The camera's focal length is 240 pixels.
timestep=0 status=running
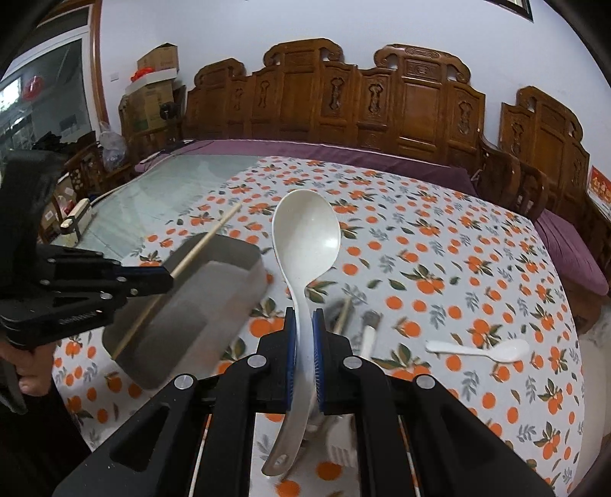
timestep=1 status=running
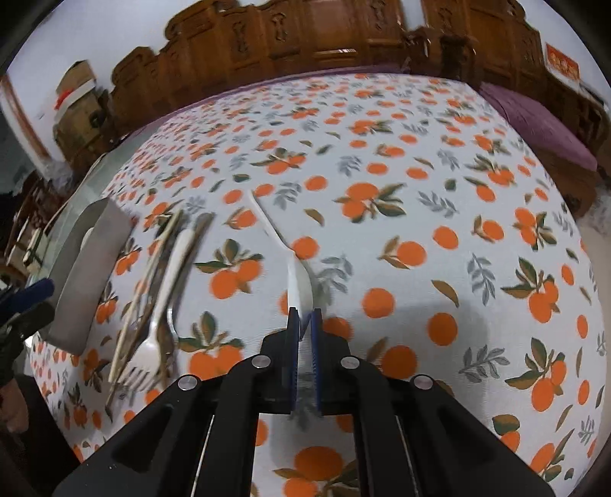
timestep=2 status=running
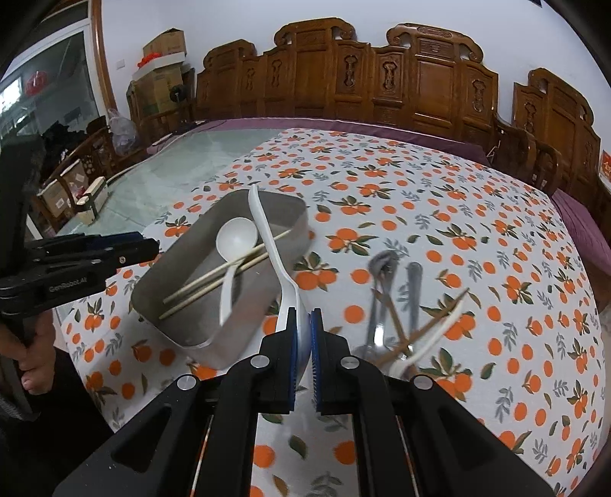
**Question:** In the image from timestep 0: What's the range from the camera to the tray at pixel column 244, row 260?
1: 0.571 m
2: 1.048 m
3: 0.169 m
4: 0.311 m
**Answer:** 4

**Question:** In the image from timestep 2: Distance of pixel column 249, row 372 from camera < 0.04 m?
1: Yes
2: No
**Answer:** 2

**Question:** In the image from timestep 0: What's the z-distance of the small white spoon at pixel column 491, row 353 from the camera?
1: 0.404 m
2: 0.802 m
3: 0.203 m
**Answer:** 3

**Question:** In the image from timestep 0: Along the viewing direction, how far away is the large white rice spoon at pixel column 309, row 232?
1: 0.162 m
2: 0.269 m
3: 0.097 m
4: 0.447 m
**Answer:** 1

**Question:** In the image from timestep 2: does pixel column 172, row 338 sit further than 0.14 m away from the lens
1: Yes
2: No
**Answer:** 1

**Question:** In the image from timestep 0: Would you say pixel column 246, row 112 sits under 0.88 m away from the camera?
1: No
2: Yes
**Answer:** 1

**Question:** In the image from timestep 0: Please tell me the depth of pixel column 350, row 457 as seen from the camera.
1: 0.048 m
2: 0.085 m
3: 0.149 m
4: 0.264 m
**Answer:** 3

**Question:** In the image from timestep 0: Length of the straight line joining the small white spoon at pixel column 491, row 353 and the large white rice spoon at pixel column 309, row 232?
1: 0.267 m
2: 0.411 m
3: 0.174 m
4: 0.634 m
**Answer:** 1

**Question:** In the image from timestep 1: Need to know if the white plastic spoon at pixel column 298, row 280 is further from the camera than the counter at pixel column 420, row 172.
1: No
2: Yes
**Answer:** 1

